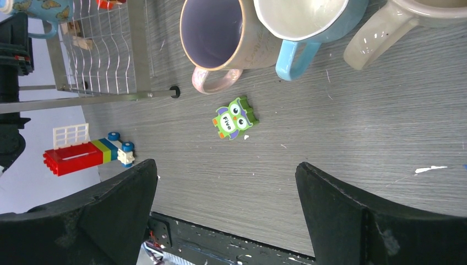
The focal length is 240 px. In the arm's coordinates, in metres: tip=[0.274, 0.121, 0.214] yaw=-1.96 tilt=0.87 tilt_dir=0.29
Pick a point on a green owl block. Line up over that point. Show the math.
Green owl block: at (234, 120)
Where the gripper would land: (322, 119)
Offset right in the picture ≈ -0.127 m
Offset up in the picture ≈ -0.011 m
Picture right, in the arm's axes = (cos(yaw), sin(yaw)) = (cos(-1.96), sin(-1.96)) = (-0.379, -0.925)
Picture up, in the arm's axes = (-sin(yaw), cos(yaw)) = (0.925, -0.379)
Move = offset right × picture right + offset up × picture up = -0.127 × (-0.379, -0.925) + (-0.011) × (0.925, -0.379) = (0.038, 0.122) m
Target = tip + move = (0.274, 0.121) + (0.038, 0.122) = (0.312, 0.243) m
Length of the move = √(0.038² + 0.122²) = 0.128 m
Lined up to begin with (within 0.02 m)? 0.128 ≥ 0.02, so no
